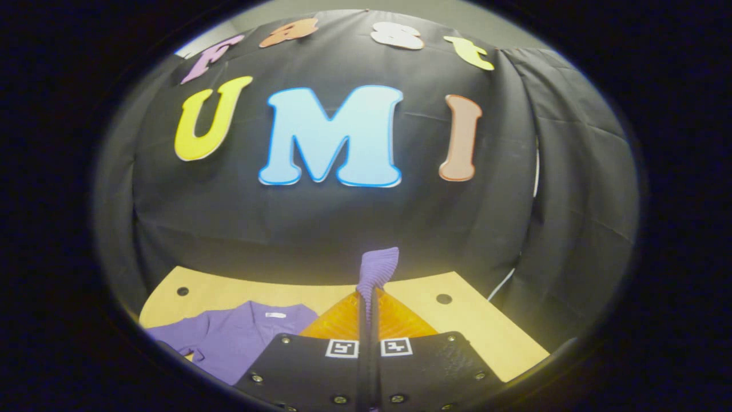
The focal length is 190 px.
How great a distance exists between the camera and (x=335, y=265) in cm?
50.6

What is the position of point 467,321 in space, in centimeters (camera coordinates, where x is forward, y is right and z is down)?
(36.1, 27.6, 34.6)

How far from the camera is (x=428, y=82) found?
38.6 cm

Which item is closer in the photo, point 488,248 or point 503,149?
point 503,149

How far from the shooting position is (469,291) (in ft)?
1.618

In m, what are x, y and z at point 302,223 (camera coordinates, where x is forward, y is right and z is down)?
(0.451, -0.165, 0.037)

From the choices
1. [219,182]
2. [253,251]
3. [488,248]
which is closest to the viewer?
[219,182]

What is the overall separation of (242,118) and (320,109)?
225 mm

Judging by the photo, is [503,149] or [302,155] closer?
[302,155]

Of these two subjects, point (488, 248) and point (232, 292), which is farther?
point (488, 248)

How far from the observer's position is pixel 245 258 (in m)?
0.449

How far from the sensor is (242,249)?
441mm

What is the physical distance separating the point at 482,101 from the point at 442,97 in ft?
0.609

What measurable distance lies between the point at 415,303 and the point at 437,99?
2.187 feet

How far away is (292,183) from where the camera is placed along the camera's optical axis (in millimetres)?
419

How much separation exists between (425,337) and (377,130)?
0.439 metres

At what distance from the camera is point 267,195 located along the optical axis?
0.418m

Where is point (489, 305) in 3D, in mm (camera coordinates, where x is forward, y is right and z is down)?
(405, 384, 337)

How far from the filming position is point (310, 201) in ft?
1.435

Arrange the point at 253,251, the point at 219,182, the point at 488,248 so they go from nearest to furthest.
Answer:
1. the point at 219,182
2. the point at 253,251
3. the point at 488,248

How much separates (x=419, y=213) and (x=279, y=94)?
0.543 m

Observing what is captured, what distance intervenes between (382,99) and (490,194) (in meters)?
0.480

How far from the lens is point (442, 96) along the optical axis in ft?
1.317
